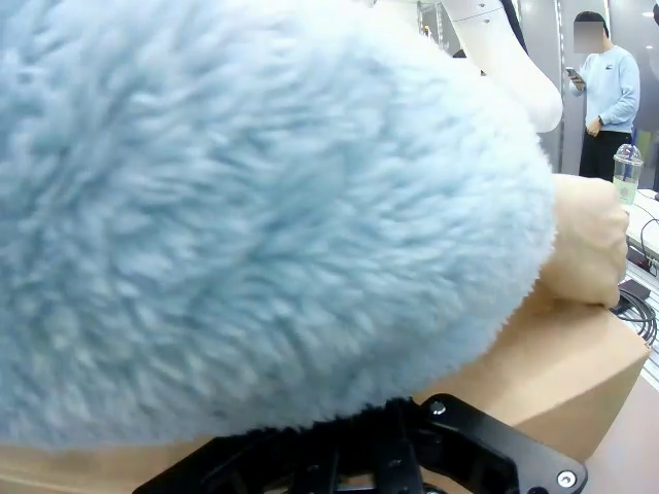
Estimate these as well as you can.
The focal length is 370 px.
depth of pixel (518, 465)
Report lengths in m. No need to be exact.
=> Somewhere near 0.07 metres.
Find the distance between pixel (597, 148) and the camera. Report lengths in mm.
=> Close to 1847 millimetres.
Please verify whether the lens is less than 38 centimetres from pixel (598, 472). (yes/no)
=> yes
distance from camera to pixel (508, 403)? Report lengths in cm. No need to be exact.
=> Somewhere near 14 centimetres.
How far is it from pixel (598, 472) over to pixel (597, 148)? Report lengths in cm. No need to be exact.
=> My estimate is 240 centimetres.
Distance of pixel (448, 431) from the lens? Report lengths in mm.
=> It's roughly 88 millimetres from the lens.
